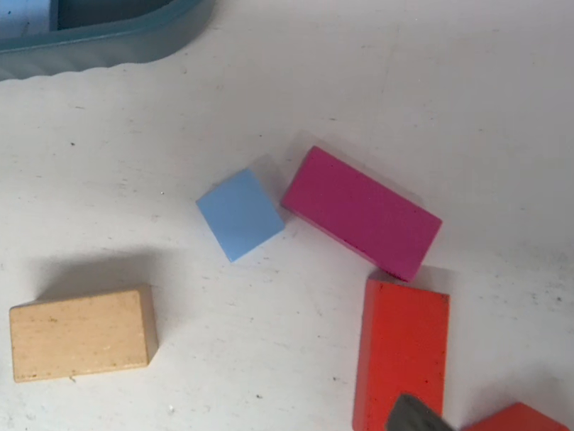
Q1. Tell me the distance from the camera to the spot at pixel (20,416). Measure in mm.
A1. 216

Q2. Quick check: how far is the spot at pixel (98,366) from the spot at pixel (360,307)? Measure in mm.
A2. 119

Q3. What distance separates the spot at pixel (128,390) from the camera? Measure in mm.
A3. 225

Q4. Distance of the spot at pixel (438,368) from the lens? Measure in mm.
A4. 232

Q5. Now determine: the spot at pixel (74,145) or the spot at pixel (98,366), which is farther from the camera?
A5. spot at pixel (74,145)

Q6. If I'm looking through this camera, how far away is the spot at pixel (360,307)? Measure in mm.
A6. 243

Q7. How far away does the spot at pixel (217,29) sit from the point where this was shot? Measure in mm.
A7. 240

